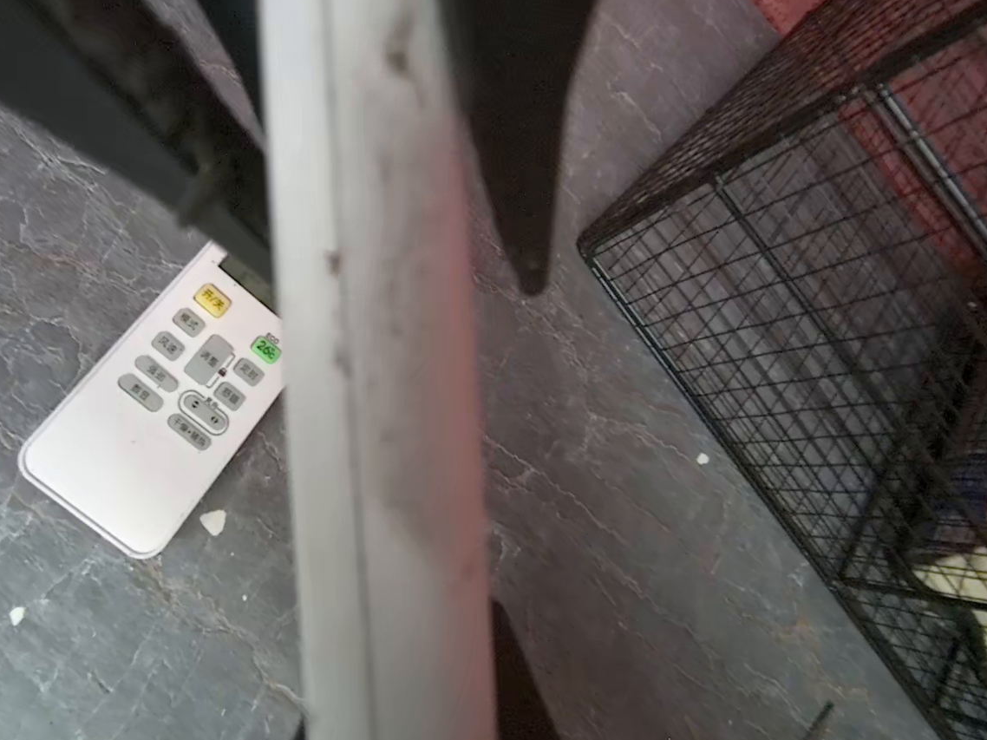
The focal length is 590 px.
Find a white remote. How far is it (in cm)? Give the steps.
Position in the image: (135, 443)
Edges: (108, 351), (235, 450)
Size in pixels = sqrt((235 - 108)^2 + (450 - 351)^2) = 161 px
True size: about 5.4 cm
Depth = focal length * true size / size in pixels = 590 * 5.4 / 161 = 19.8 cm
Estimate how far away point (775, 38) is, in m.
0.418
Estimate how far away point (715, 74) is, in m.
0.385
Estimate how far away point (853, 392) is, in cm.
35.7
